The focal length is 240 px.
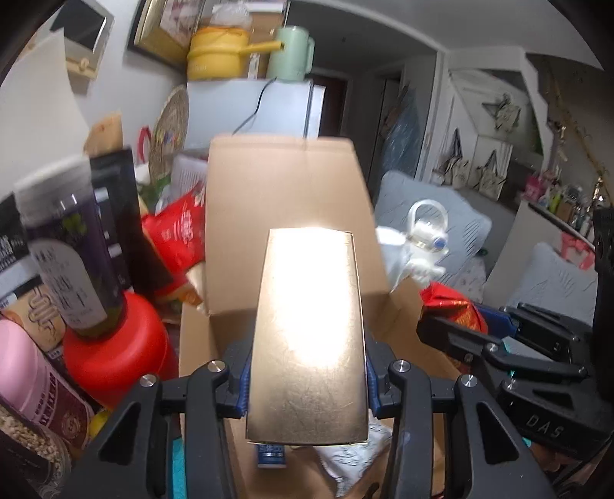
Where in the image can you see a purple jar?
[73, 246]

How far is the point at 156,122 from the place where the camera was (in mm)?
287

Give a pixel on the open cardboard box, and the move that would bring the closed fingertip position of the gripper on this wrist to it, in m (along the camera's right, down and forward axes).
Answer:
[284, 192], offset (-0.027, -0.122, 0.164)

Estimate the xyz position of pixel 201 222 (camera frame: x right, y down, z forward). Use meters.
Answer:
(-0.162, -0.058, 0.339)

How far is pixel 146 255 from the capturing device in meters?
0.197

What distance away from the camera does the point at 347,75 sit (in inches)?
109.74

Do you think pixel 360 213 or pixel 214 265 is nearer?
pixel 214 265

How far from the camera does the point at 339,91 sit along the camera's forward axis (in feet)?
9.760

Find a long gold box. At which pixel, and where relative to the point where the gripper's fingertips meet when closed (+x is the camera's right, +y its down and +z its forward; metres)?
(307,337), offset (0.001, -0.004, -0.042)

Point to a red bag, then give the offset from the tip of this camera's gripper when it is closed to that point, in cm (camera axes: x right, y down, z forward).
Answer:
(180, 230), offset (-19.9, -8.1, 20.3)

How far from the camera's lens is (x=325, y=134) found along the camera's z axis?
3.376 meters

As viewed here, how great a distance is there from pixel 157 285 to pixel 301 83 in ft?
2.694

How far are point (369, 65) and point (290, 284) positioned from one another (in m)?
3.261

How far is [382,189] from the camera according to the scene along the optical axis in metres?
0.774

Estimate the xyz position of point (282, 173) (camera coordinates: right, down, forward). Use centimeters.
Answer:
(-3.2, -11.6, 30.2)

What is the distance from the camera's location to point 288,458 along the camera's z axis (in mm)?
180

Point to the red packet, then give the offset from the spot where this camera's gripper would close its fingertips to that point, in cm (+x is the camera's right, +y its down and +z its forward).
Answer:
(456,306), offset (10.0, -0.3, 0.0)

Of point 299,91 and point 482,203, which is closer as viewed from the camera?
point 299,91

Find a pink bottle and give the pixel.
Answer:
[27, 379]

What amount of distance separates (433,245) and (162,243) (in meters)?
0.426

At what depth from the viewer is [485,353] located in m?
0.082

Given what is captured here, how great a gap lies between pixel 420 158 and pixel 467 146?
57.2 cm

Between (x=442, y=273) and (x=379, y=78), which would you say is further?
(x=379, y=78)
